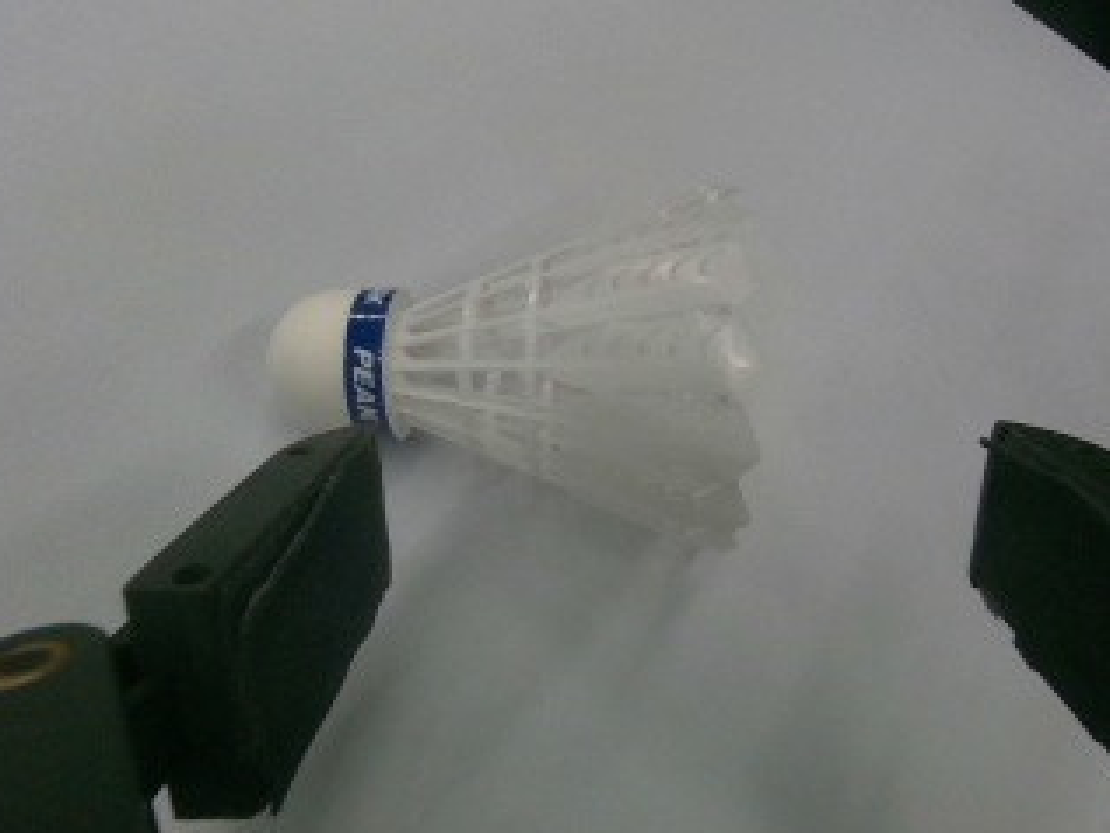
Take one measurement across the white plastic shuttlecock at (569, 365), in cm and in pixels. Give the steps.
Real size ≈ 7.7 cm
Edge pixels: (271, 365), (754, 365)
Size in pixels = 754 - 271 = 483 px
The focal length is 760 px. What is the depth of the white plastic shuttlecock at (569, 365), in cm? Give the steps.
Depth = focal length × real size / size in pixels = 760 × 7.7 / 483 = 12.1 cm
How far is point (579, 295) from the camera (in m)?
0.113
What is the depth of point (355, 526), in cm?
8.8
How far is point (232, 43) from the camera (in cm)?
17.3
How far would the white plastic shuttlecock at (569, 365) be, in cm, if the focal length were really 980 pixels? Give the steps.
Depth = focal length × real size / size in pixels = 980 × 7.7 / 483 = 15.6 cm
